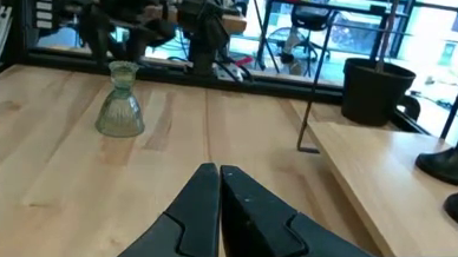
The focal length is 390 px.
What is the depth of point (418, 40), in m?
4.107
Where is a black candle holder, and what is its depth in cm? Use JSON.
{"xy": [447, 166], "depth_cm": 44.1}
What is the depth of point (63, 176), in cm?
42.0
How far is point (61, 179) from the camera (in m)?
0.415
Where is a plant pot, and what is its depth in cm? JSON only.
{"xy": [374, 90], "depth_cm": 67.0}
